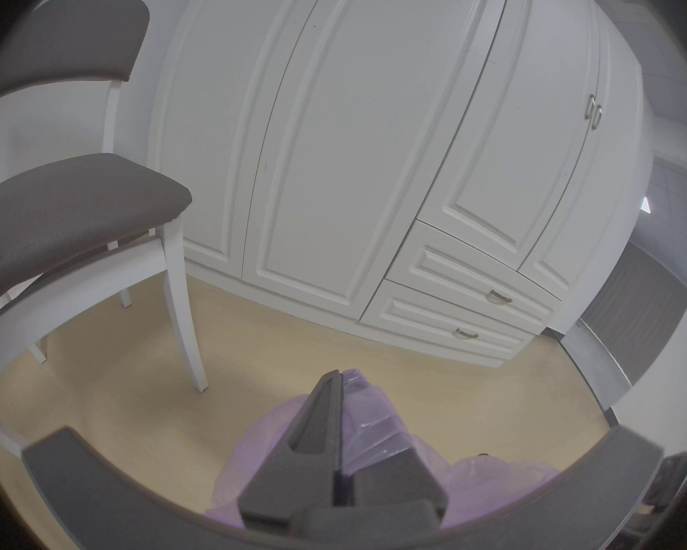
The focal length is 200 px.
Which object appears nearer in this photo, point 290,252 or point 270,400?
point 270,400

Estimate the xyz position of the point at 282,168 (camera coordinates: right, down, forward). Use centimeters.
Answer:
(-14.2, -24.7, 42.3)

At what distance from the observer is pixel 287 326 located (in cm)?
63.0

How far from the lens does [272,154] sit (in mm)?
405

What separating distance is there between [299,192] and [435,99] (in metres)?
0.38

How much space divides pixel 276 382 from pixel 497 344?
2.786ft

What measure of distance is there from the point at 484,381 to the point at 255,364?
90.6cm

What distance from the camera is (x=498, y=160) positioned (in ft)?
1.22

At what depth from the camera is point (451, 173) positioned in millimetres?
402

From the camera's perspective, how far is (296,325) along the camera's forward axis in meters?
0.65

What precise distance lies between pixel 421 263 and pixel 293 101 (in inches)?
19.79

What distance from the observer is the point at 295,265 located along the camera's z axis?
55.8 cm

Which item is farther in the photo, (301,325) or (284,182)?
(301,325)

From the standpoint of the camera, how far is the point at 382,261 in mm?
533

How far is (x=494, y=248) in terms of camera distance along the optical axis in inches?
19.20

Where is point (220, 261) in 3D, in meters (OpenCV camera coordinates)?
(-0.384, -0.042, 0.564)

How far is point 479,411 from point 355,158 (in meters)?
0.91

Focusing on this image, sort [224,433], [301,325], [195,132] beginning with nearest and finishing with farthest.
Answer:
[224,433]
[195,132]
[301,325]

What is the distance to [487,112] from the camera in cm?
31.5

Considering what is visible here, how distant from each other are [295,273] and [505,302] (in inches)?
27.70

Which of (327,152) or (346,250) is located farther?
(346,250)

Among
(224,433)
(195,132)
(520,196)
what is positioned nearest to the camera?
(224,433)

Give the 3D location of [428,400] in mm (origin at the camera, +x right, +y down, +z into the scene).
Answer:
(276, 408, 562)
